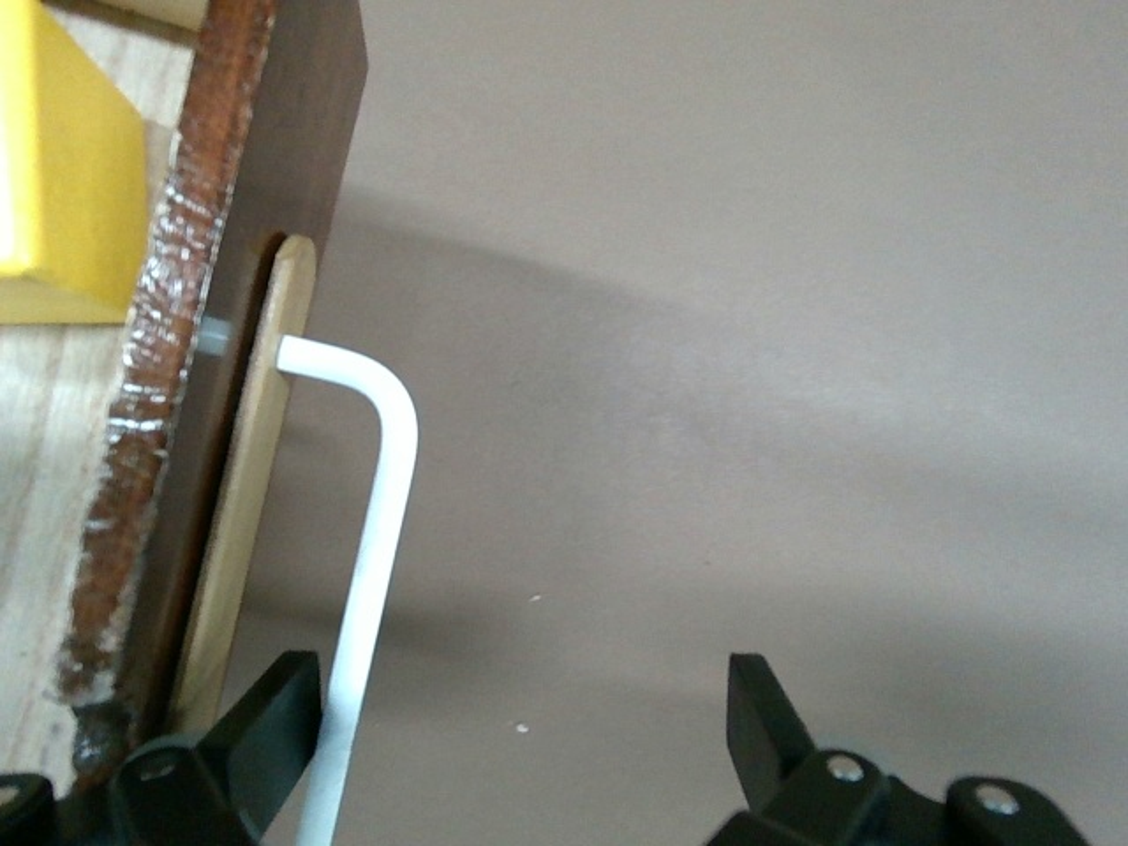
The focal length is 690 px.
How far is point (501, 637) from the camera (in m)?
0.284
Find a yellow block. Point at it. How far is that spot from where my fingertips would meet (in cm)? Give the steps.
Where the fingertips would meet: pixel (526, 688), depth ≈ 16.4 cm
Yellow block: pixel (73, 133), depth ≈ 14.7 cm
Ahead = object depth − fingertip depth = 14.7 − 16.4 = -1.7 cm
Right of the fingertips ≈ -9.7 cm
Down from the fingertips ≈ -12.7 cm
Straight-line distance = √(ahead² + right² + down²) = √((-1.7)² + (-9.7)² + (-12.7)²) = 16.1 cm
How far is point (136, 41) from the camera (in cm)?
17.4
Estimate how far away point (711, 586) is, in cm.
29.7
